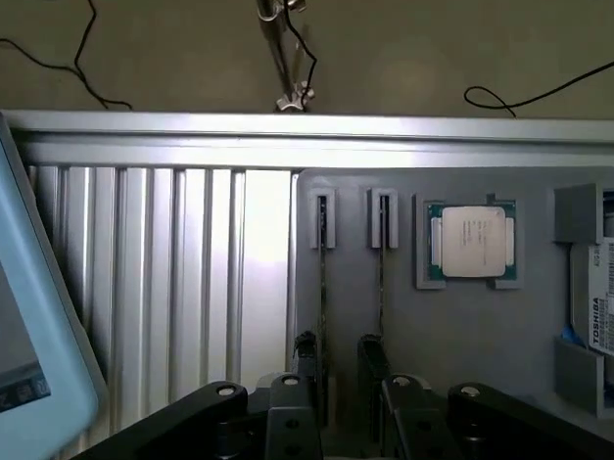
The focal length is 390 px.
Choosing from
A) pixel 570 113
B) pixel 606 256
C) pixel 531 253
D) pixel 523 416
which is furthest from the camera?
pixel 570 113

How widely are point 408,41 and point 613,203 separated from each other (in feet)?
3.426

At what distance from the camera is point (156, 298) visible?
0.839ft

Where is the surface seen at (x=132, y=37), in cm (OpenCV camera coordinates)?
(-50.2, -55.4, 110.3)

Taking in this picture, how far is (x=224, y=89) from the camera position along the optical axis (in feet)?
3.601

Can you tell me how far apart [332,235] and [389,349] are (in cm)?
8.3

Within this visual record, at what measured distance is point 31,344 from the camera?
0.717 ft

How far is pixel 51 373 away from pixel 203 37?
3.600 ft

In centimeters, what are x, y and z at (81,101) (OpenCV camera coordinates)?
(-65.1, -37.2, 110.3)

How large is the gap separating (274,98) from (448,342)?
98.2 centimetres

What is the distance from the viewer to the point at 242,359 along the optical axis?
0.253 metres

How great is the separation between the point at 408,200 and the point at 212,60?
1.032 m

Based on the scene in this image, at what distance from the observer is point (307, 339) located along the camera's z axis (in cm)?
15.8

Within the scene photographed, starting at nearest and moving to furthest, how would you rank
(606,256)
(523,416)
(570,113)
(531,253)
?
(523,416), (606,256), (531,253), (570,113)

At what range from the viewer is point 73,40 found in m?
1.107

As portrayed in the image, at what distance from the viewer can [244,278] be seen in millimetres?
254

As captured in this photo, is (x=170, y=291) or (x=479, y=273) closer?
(x=479, y=273)

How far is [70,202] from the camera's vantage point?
0.257 metres

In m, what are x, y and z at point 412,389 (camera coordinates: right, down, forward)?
(0.028, 0.043, 0.103)

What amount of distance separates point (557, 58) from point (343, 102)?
617 millimetres

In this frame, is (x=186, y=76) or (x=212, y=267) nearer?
(x=212, y=267)

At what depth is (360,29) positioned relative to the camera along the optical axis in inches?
43.20

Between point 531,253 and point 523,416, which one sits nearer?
point 523,416
